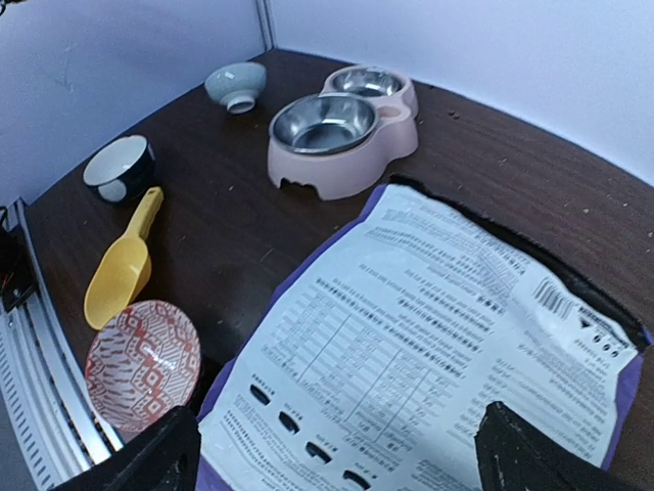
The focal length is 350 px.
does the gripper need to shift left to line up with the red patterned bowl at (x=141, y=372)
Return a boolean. true
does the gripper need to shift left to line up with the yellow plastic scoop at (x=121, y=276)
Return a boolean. true
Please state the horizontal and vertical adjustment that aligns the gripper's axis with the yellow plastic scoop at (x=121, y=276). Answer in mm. It's 238 millimetres to the left and 82 millimetres down in the gripper's frame.
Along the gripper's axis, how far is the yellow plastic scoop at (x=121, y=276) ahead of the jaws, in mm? Approximately 230 millimetres.
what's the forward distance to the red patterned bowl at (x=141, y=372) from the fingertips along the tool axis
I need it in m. Close to 0.138 metres.
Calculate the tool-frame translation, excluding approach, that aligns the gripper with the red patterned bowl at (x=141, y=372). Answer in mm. The in-plane displacement from the gripper axis to the red patterned bowl at (x=141, y=372) amounts to 179 millimetres to the left and 132 millimetres down.
